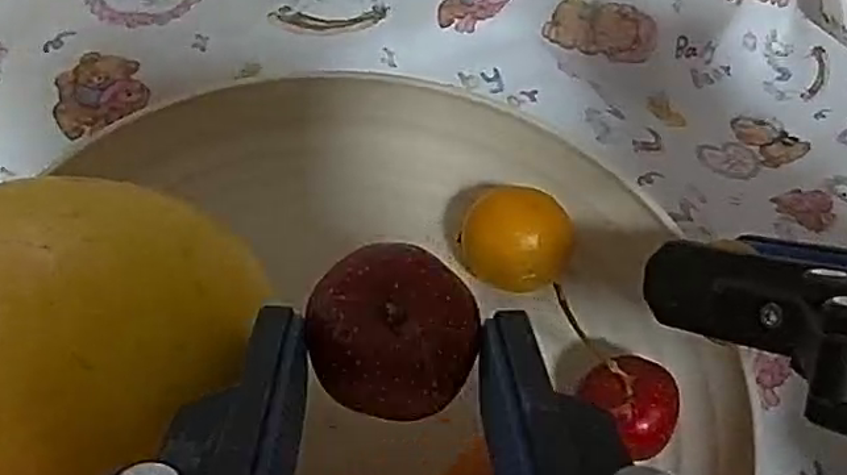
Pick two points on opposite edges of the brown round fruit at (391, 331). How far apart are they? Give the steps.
Real size: about 2.6 cm
Opposite edges: (353, 408), (430, 253)
Size in the image = sqrt((430 - 353)^2 + (408 - 253)^2) = 173 px
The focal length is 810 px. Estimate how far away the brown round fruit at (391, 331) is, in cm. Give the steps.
Distance = focal length * real size / size in the image = 810 * 2.6 / 173 = 12.2 cm
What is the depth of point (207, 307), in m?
0.121
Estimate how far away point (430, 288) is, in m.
0.119
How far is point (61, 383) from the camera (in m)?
0.104
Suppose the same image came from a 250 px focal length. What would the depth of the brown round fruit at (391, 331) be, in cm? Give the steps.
Distance = focal length * real size / size in the image = 250 * 2.6 / 173 = 3.8 cm
